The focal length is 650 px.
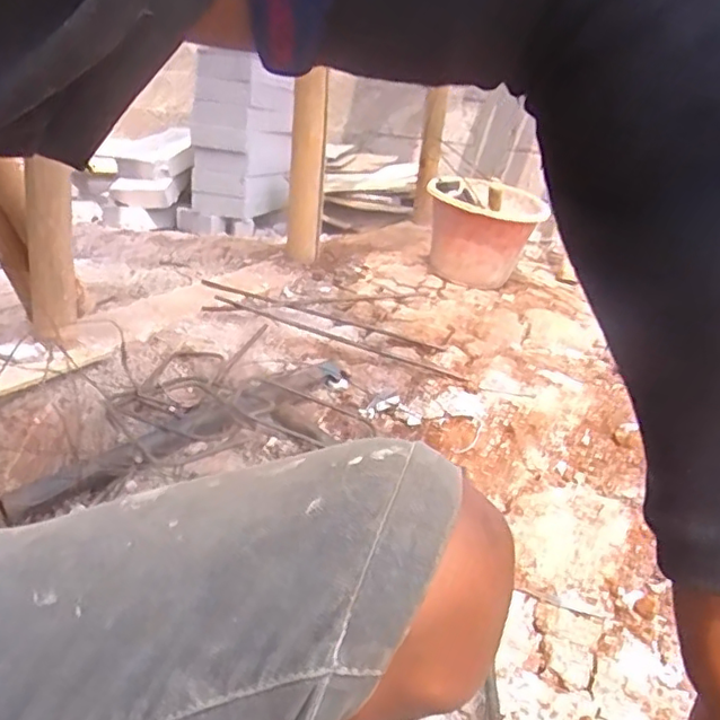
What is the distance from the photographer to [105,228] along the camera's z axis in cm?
229.3

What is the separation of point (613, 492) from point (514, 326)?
20.74 inches

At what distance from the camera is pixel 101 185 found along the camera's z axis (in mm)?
2609

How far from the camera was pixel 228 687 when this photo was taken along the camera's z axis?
0.725 ft

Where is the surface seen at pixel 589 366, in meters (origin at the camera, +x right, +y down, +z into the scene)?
(0.417, 0.011, 1.183)

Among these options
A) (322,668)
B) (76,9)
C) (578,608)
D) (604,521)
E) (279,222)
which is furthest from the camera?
(279,222)

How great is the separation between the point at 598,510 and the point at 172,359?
2.112ft

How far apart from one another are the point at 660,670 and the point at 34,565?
605mm

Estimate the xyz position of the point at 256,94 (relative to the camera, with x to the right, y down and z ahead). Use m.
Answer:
(-0.315, -0.809, 2.005)

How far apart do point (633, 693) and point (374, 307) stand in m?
0.84

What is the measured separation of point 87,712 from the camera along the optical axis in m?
0.23

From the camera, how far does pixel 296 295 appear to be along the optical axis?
1393 millimetres

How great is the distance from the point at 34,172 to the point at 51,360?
241mm

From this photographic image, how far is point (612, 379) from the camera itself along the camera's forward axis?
1.12 metres

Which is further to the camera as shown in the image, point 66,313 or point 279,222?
point 279,222

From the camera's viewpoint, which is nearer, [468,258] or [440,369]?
[440,369]

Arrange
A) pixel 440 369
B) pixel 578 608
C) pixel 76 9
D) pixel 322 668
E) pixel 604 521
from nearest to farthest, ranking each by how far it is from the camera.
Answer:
pixel 76 9, pixel 322 668, pixel 578 608, pixel 604 521, pixel 440 369

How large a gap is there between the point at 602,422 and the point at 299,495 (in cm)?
83.4

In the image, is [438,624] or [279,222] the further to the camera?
[279,222]

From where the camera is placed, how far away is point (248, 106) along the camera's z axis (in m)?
2.05

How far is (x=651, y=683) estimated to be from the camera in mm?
621

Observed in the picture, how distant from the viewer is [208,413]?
851 millimetres

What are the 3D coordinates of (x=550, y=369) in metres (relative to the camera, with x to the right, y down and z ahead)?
(0.326, 0.017, 1.120)
